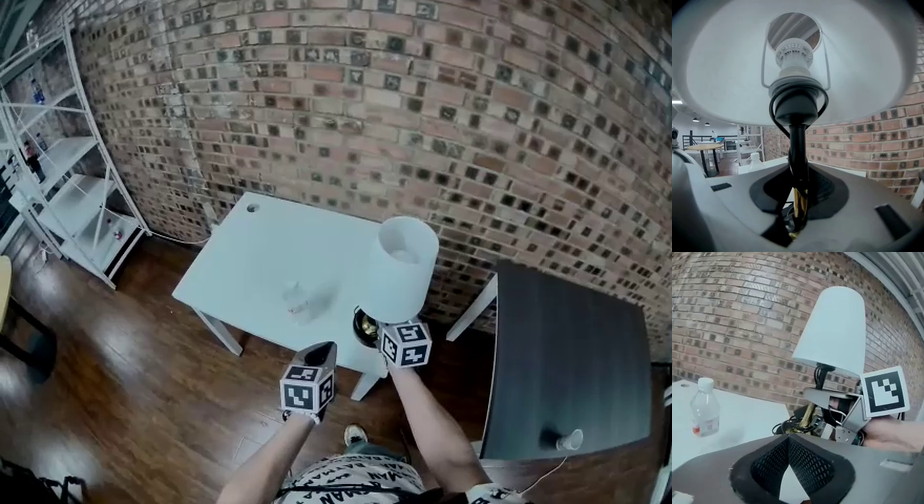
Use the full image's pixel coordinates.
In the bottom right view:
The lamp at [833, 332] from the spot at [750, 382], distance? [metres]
About 0.637 metres apart.
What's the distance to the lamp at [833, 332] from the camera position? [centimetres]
Around 16.5 centimetres.
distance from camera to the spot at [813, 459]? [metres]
Depth: 0.070 metres.
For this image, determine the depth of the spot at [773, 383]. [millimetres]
Maybe 710 millimetres.
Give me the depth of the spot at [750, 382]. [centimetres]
The spot at [750, 382] sits about 66.1 centimetres away.
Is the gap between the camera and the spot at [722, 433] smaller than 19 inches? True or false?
True.
